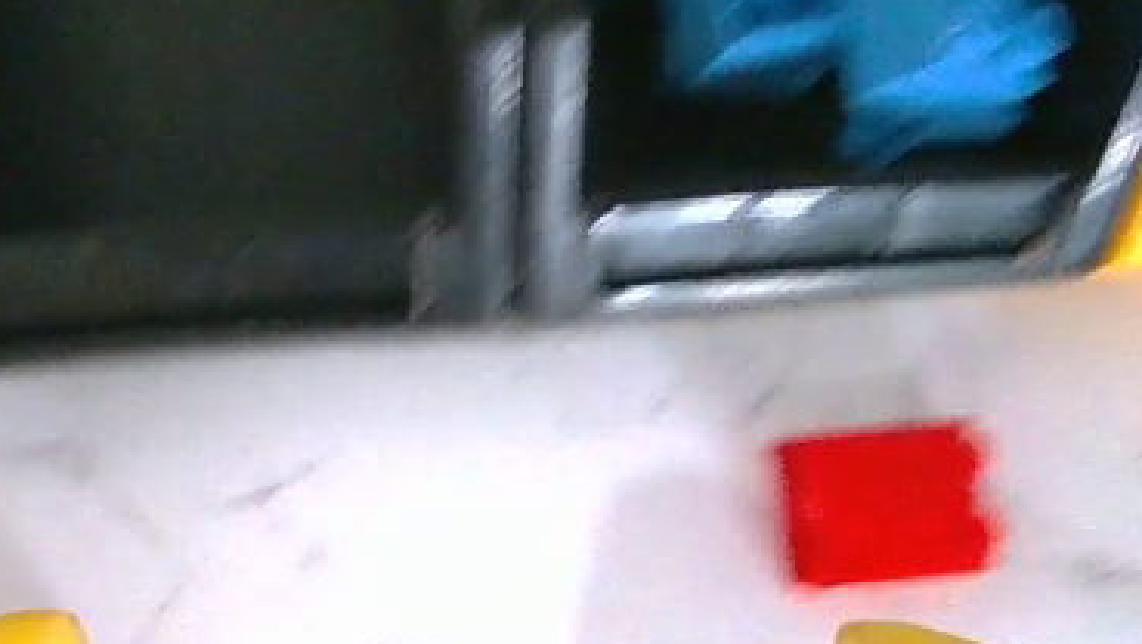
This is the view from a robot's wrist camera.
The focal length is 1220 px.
Panning which way, left or right, would bring the red lego at column 880, row 503 through the centre of the view before it exits?
1. left 2. right
Answer: 2
If the robot shifts sideways to the camera's left, does it go toward or away from the red lego at column 880, row 503?
1. away from 2. toward
Answer: 1
